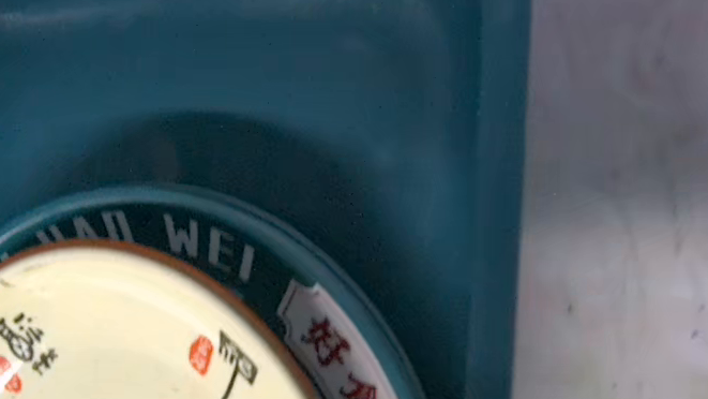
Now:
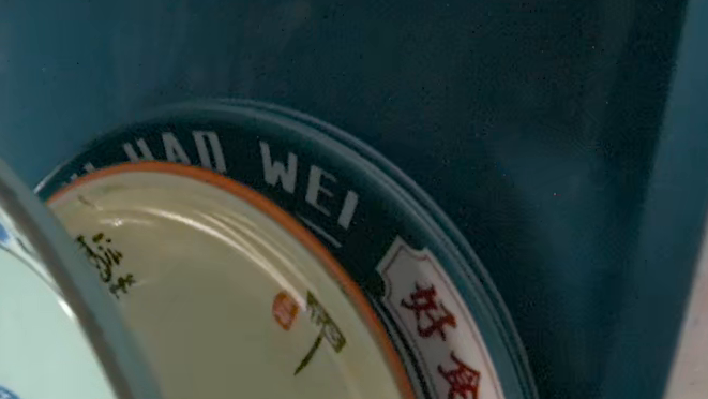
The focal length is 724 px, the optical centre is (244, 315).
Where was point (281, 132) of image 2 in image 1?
[181, 204]
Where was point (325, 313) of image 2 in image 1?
[236, 349]
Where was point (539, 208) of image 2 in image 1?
[404, 247]
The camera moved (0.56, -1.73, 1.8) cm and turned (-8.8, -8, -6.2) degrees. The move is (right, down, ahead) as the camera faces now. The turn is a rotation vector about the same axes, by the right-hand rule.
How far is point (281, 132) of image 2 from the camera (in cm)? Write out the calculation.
In image 1: (181, 204)
Lens distortion: small, but non-square pixels can throw off triangulation
Depth by eye ≈ 17.0 cm
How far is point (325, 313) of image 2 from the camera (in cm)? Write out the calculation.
In image 1: (236, 349)
Lens distortion: small
With the camera's turn undone = (236, 349) rotated by (8.8, 8, 6.2) degrees = (340, 242)
Disparity in y = 242 − 313 = -71 px
Pixels from centre = 242 − 315 = -73 px
Depth = (focal length × move down − pixels from centre × move ahead) ÷ disparity = (724 × (-1.73) − (-73) × 1.8) ÷ (-71) = (-1252.52 − (-131.4)) ÷ (-71) = -1121.12 ÷ (-71) = 15.8 cm
